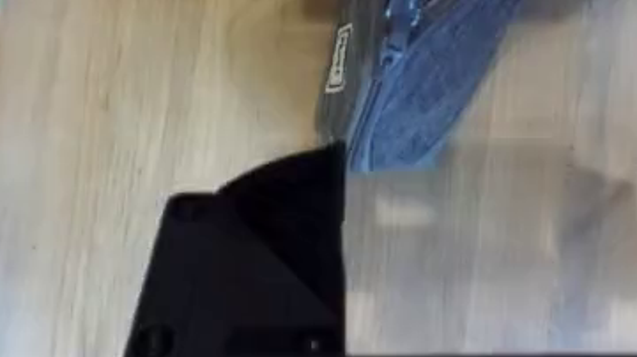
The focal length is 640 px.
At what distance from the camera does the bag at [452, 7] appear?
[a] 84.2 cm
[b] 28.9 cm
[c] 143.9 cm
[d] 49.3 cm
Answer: b
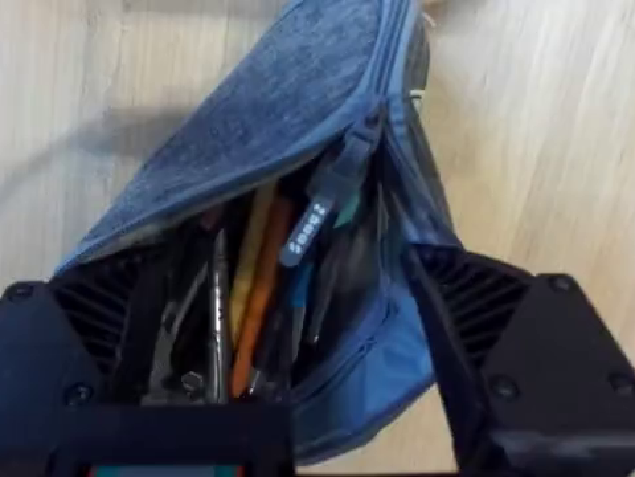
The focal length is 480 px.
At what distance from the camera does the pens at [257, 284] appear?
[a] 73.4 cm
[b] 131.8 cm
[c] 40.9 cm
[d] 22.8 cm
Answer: d
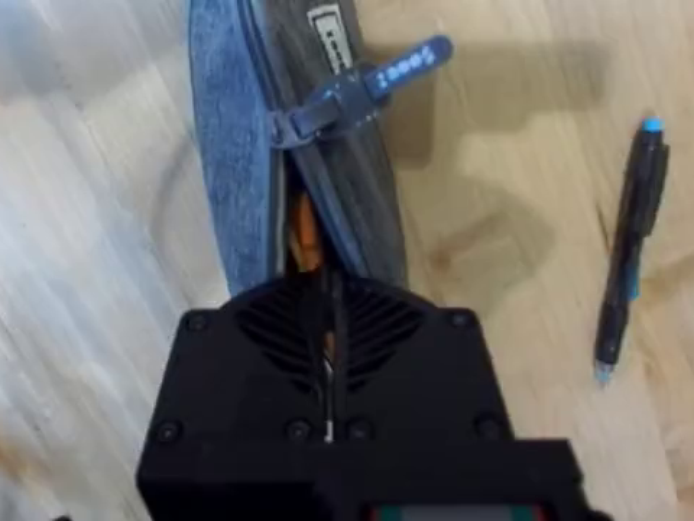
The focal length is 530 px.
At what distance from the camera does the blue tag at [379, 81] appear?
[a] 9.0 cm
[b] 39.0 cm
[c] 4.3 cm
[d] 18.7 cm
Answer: d
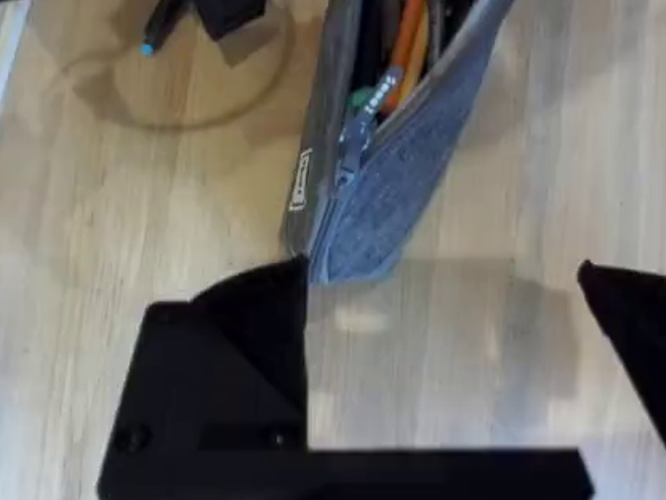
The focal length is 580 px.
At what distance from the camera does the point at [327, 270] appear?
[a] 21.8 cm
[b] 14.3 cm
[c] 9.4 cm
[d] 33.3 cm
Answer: d
